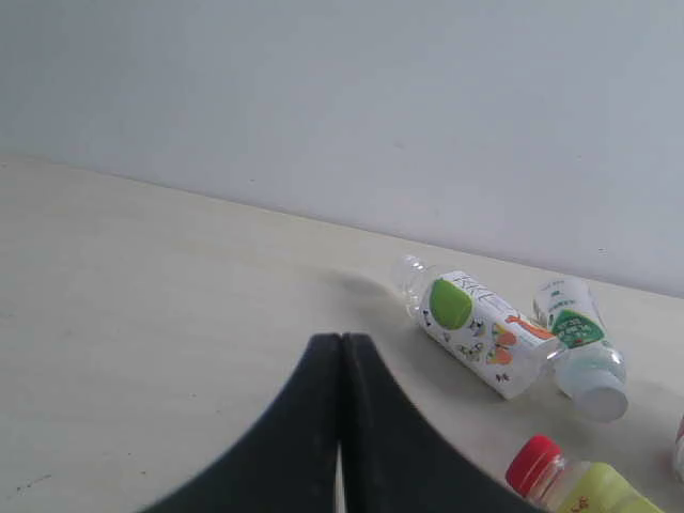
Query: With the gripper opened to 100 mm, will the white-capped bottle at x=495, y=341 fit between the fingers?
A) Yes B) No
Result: A)
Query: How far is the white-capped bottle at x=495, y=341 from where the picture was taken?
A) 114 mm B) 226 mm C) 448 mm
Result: C)
